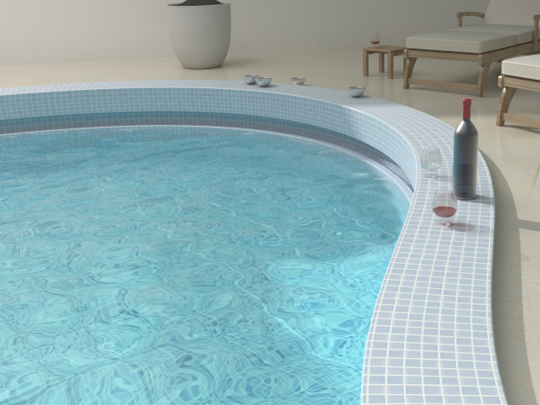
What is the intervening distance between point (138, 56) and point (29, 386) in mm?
6443

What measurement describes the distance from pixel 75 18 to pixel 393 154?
16.9 feet

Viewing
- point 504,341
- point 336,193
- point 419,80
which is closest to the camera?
point 504,341

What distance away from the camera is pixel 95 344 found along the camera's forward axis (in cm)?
286

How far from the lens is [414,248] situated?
8.84 feet

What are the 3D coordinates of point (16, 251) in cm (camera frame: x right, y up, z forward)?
(-125, -24, 380)

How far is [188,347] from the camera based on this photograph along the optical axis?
280cm

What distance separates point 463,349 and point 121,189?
3.10 meters

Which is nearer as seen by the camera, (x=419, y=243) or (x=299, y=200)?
(x=419, y=243)

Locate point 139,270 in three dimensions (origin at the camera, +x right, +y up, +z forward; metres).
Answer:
(-0.60, -0.31, 3.50)

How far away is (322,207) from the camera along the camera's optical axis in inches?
165

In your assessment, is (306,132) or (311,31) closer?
(306,132)

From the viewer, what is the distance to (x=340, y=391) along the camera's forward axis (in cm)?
246

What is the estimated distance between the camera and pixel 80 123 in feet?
21.2

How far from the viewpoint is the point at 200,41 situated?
744cm

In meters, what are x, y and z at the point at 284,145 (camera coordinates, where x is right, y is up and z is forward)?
(0.11, 0.42, 5.54)

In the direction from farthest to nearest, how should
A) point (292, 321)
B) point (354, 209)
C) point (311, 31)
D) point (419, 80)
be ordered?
point (311, 31), point (419, 80), point (354, 209), point (292, 321)

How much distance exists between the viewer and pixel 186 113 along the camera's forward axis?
6370 millimetres

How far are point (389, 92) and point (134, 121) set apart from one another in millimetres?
2190

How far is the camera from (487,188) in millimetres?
3296

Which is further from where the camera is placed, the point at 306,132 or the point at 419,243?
the point at 306,132

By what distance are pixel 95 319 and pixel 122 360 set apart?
365 mm

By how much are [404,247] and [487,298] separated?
0.48 m
